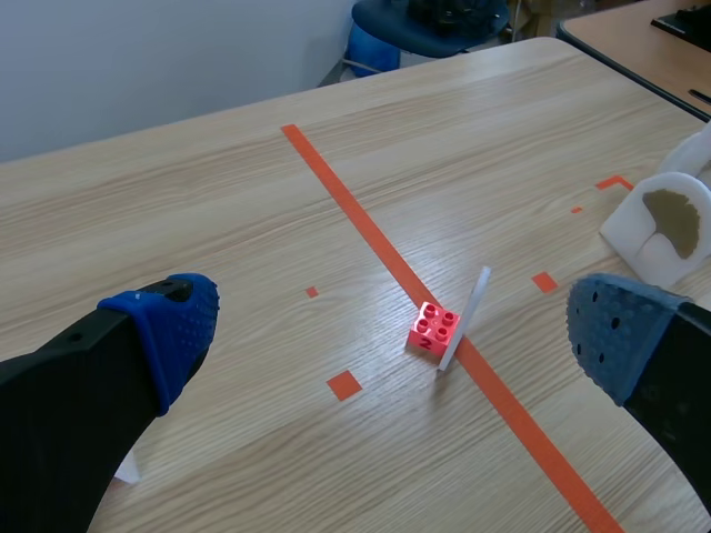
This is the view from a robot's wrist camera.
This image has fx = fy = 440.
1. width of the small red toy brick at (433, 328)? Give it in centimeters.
2.9cm
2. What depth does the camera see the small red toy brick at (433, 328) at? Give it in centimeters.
34.5cm
